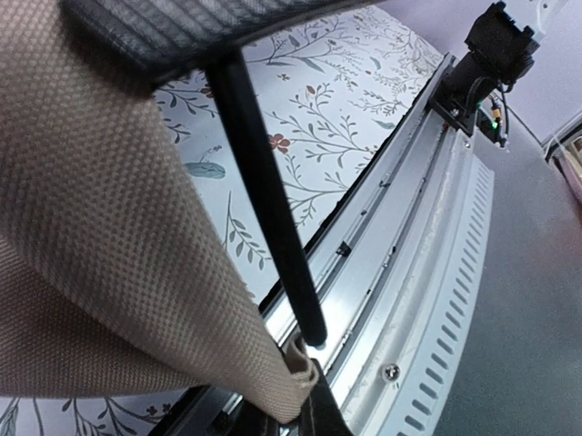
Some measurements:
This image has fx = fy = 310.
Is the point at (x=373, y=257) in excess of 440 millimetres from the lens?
no

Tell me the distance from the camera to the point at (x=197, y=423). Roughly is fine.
112 millimetres

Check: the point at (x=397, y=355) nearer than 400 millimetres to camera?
yes

